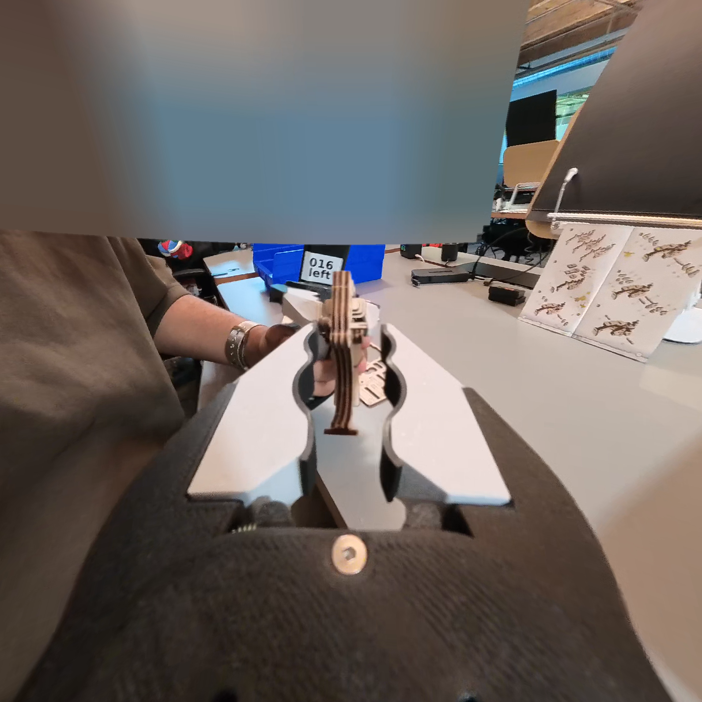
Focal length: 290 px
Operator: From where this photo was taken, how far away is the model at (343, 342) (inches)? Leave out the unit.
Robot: 5.8
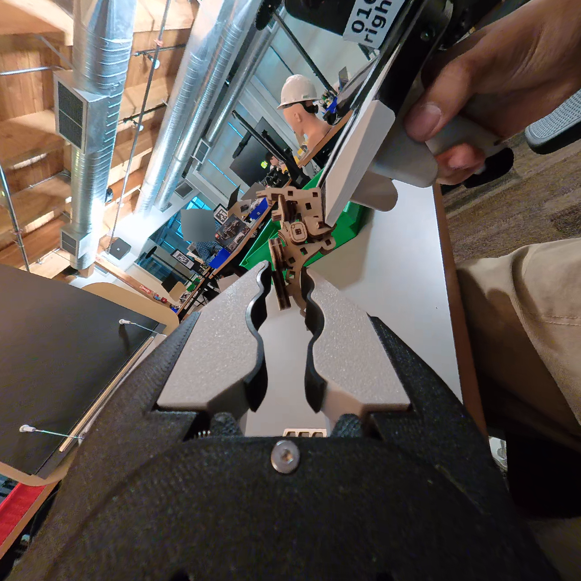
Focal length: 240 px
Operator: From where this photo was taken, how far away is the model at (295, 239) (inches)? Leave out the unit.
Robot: 5.3
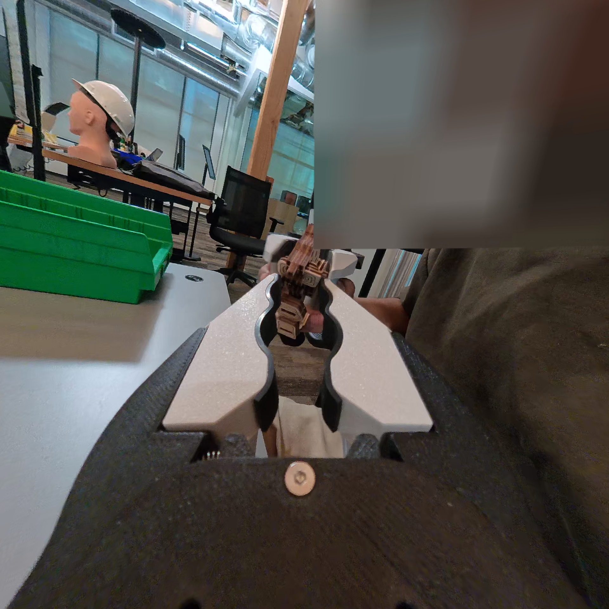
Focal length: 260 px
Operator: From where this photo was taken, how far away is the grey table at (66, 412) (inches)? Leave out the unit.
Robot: 7.4
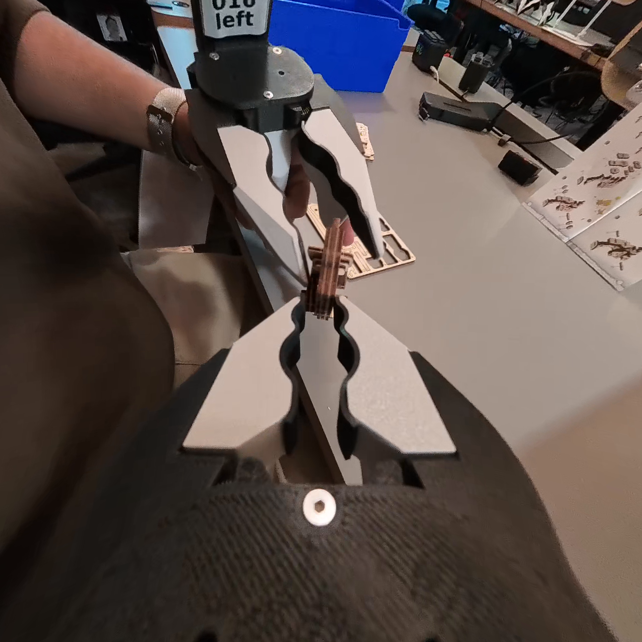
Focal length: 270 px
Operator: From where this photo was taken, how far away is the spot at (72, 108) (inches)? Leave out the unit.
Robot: 9.6
